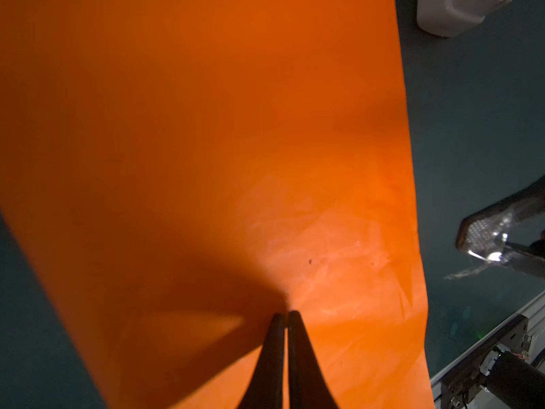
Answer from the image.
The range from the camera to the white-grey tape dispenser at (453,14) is 0.154 m.
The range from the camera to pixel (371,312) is 0.110 m.
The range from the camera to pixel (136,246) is 0.072 m.
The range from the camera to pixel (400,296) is 0.116 m.
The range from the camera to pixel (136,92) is 0.063 m.
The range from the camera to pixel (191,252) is 0.078 m.
